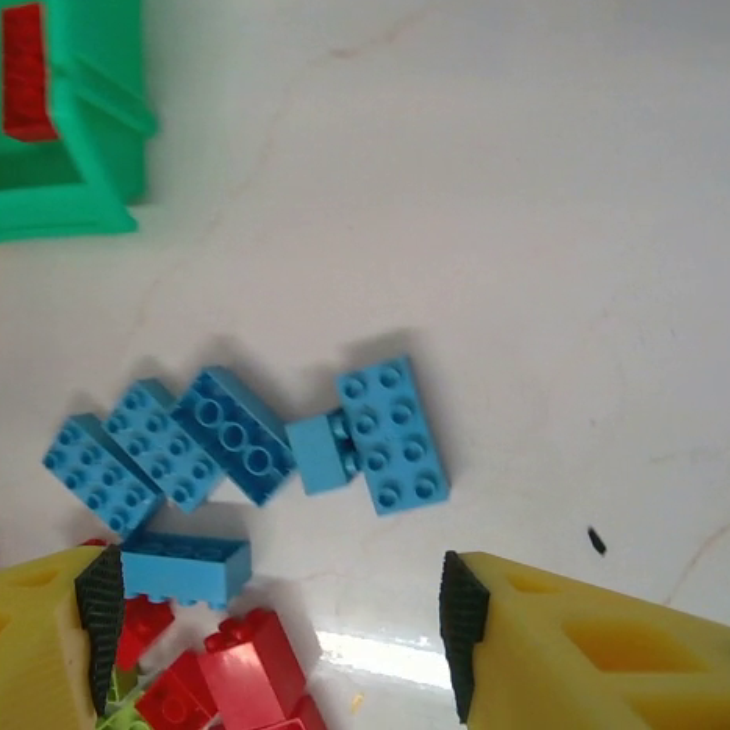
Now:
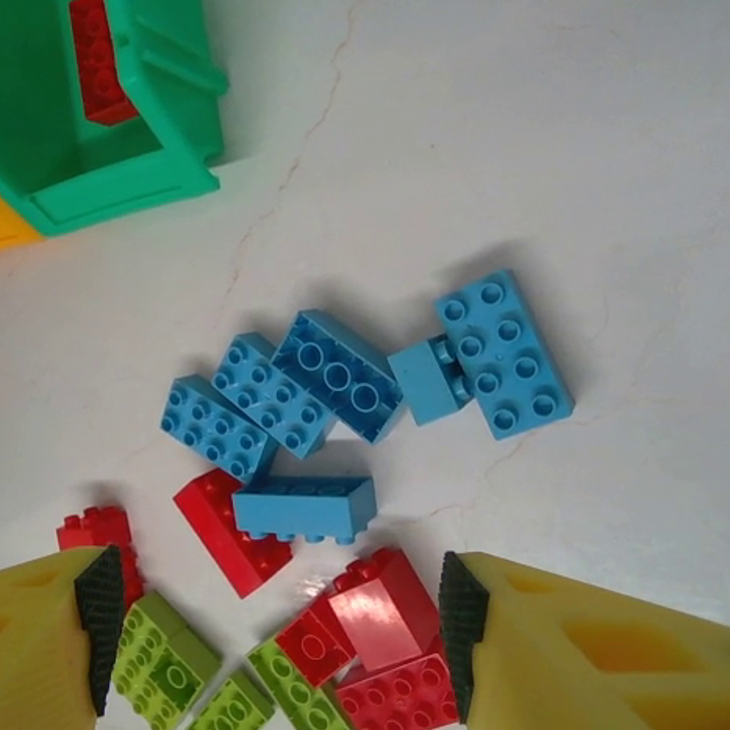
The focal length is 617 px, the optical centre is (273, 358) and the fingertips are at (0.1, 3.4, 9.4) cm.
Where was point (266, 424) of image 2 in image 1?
[155, 474]
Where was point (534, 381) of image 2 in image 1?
[419, 465]
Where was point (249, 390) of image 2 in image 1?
[141, 438]
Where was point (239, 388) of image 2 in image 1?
[131, 435]
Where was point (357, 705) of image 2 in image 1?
out of view
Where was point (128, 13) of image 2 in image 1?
[68, 44]
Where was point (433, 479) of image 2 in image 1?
[313, 546]
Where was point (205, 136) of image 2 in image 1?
[127, 175]
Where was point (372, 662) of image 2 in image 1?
[234, 724]
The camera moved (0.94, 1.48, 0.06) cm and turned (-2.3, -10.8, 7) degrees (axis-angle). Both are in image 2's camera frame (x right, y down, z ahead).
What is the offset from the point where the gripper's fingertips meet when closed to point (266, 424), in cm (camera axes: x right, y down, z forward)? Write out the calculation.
Same point in image 1: (155, 474)
Lens distortion: small
Corrected for the turn = (155, 474) rotated by (2.3, 10.8, -7) degrees = (286, 453)
Shift in y = 453 - 424 = 29 px
Pixels from centre = 453 - 358 = 95 px
Depth = (focal length * move down - pixels from centre * move ahead) / shift = (617 * 1.48 - 95 * 0.06) / 29 = (913.16 - 5.7) / 29 = 907.46 / 29 = 31.3 cm
Right of the camera = (x - centre x) * depth / focal length = (266 - 273) * 31.3 / 617 = -0.4 cm
Down from the camera = (y - centre y) * depth / focal length = (424 - 358) * 31.3 / 617 = 3.3 cm
Offset = (right, down, depth) - fingertips = (-0.4, 3.3, 31.3) - (0.1, 3.4, 9.4) = (-0.5, -0.1, 21.9) cm
Would the fingertips close on that exact spot? no
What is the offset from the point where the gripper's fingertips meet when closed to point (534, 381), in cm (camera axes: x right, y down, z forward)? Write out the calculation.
Same point in image 1: (419, 465)
Lens distortion: small
Corrected for the turn = (419, 465) rotated by (2.3, 10.8, -7) degrees = (559, 419)
Shift in y = 419 - 381 = 38 px
Pixels from centre = 419 - 358 = 61 px
Depth = (focal length * move down - pixels from centre * move ahead) / shift = (617 * 1.48 - 61 * 0.06) / 38 = (913.16 - 3.66) / 38 = 909.5 / 38 = 23.9 cm
Right of the camera = (x - centre x) * depth / focal length = (534 - 273) * 23.9 / 617 = 10.1 cm
Down from the camera = (y - centre y) * depth / focal length = (381 - 358) * 23.9 / 617 = 0.9 cm
Offset = (right, down, depth) - fingertips = (10.1, 0.9, 23.9) - (0.1, 3.4, 9.4) = (10.0, -2.5, 14.5) cm
Would the fingertips close on that exact spot? no
